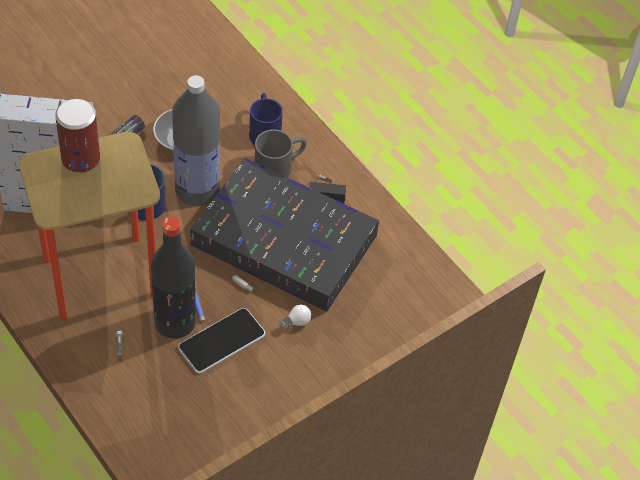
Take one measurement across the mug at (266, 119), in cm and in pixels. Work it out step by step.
Physical size ~ 6.2 cm
Opposite edges: (250, 118), (281, 120)
Size in the image = sqrt((281 - 250)**2 + (120 - 118)**2) = 31 px
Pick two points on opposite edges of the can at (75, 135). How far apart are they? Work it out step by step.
Physical size ~ 6.4 cm
Opposite edges: (58, 138), (97, 133)
Size in the image = sqrt((97 - 58)**2 + (138 - 133)**2) = 39 px
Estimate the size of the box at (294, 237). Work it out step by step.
Physical size ~ 30.4 cm
Opposite edges: (214, 198), (355, 267)
Size in the image = sqrt((355 - 214)**2 + (267 - 198)**2) = 157 px
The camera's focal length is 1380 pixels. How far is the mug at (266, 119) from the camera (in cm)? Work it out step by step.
Distance from the camera = focal length * physical size / size in the image = 1380 * 6.2 / 31 = 276.0 cm
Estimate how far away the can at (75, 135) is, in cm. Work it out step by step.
Distance from the camera = focal length * physical size / size in the image = 1380 * 6.4 / 39 = 226.5 cm
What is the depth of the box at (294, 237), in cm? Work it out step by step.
Distance from the camera = focal length * physical size / size in the image = 1380 * 30.4 / 157 = 267.2 cm
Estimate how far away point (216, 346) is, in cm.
250.2
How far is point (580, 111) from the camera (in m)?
3.783
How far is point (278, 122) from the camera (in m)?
2.747
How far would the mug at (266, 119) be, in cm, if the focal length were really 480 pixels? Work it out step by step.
Distance from the camera = focal length * physical size / size in the image = 480 * 6.2 / 31 = 96.0 cm
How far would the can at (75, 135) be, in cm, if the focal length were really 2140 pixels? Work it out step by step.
Distance from the camera = focal length * physical size / size in the image = 2140 * 6.4 / 39 = 351.2 cm
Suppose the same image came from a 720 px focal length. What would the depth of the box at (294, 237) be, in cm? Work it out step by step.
Distance from the camera = focal length * physical size / size in the image = 720 * 30.4 / 157 = 139.4 cm
